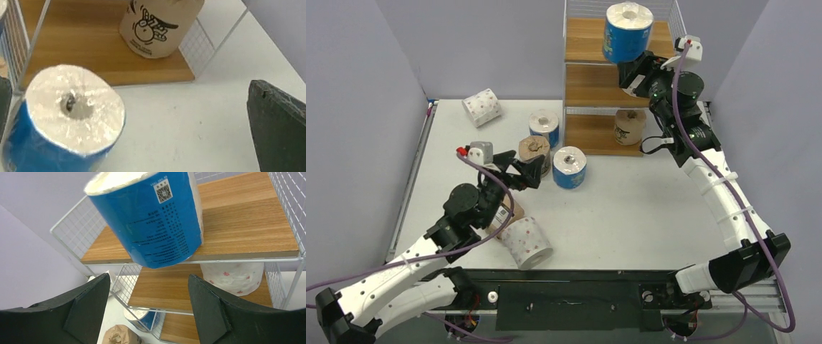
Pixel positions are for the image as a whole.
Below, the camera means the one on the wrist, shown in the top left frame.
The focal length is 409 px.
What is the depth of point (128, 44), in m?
0.659
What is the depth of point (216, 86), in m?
0.703
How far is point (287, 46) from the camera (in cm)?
90.7
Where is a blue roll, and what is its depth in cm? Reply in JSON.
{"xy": [65, 130], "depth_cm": 39.7}
